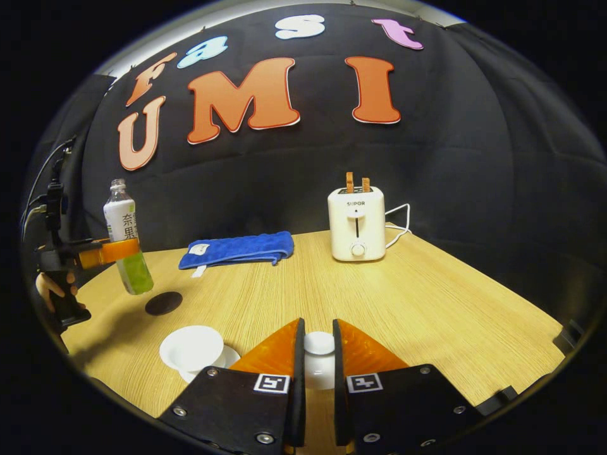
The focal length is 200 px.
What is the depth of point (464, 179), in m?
0.520
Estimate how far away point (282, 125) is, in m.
0.539
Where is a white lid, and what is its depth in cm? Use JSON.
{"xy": [318, 340], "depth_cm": 11.8}
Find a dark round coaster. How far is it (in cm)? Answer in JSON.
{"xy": [164, 304], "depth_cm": 30.2}
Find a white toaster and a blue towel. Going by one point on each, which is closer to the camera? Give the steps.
White toaster: pixel (355, 207), depth: about 40.6 cm
Blue towel: pixel (267, 247), depth: about 53.0 cm
Comparison: 40.6 < 53.0
Closer: white toaster
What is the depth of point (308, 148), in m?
0.577
